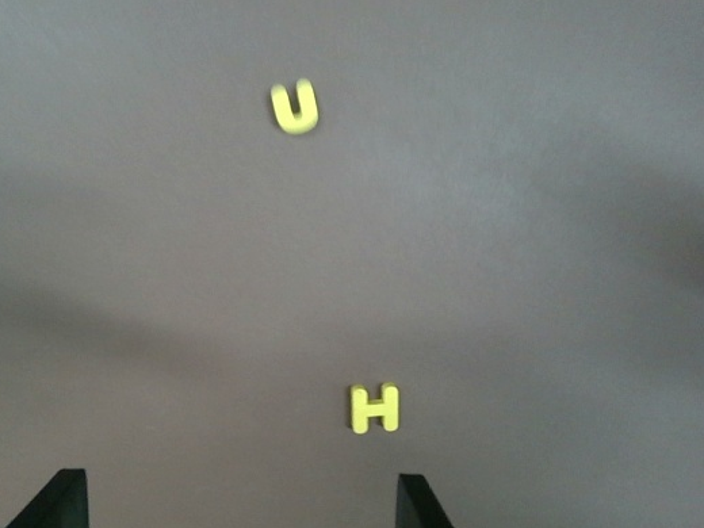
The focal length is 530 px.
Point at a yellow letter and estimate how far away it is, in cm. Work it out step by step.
Pixel: (294, 125)
Opposite edges: (275, 112), (316, 103)
Apparent size = √((316 − 275)² + (112 − 103)²) = 42 px
Real size ≈ 2.4 cm
Distance from the camera = focal length × real size / apparent size = 530 × 2.4 / 42 = 30.3 cm
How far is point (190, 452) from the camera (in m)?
0.35
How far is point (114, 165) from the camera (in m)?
0.30
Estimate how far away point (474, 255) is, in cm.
32.9
